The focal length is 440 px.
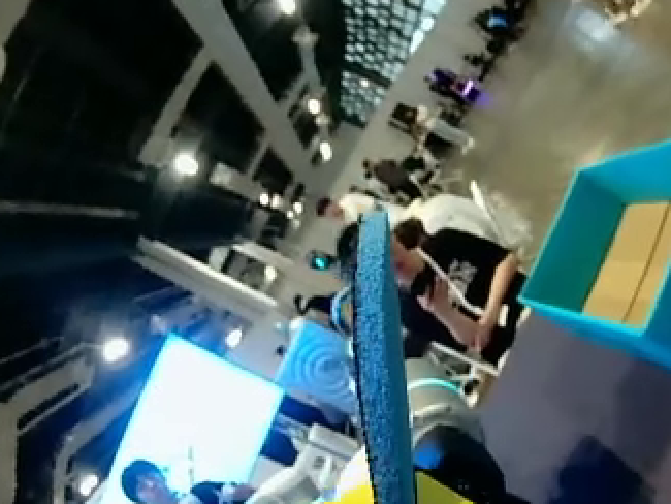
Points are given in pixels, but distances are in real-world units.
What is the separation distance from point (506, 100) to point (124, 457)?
19.449 ft

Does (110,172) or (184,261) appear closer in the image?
(110,172)

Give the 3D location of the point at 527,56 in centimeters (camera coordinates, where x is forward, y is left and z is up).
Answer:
(547.5, -264.7, 296.6)

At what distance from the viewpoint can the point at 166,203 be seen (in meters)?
6.252

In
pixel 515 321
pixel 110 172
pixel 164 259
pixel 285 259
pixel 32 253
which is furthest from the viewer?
pixel 285 259

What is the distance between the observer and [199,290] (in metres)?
5.874

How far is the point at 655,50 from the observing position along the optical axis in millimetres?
2293

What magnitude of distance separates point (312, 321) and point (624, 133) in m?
2.727

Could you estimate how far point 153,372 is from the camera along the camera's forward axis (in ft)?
6.313

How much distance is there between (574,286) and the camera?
74.2 centimetres

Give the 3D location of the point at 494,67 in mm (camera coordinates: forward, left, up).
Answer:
(6611, -2556, 3248)

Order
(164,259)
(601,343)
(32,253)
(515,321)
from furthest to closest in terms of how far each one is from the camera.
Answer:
(164,259), (32,253), (515,321), (601,343)

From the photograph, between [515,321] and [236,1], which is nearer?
[515,321]

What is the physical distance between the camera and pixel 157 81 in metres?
4.955

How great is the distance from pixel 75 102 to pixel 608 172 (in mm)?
4859

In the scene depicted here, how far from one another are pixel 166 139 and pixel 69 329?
2.808 meters

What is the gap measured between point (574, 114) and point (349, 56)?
183.80 inches

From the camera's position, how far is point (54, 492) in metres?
4.082

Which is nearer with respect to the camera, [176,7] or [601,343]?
[601,343]

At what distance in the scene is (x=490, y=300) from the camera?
4.896 feet

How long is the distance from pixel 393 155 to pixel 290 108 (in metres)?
1.926

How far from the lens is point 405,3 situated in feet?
20.649

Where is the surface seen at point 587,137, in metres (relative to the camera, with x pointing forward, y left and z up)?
(2.890, -1.895, 0.962)
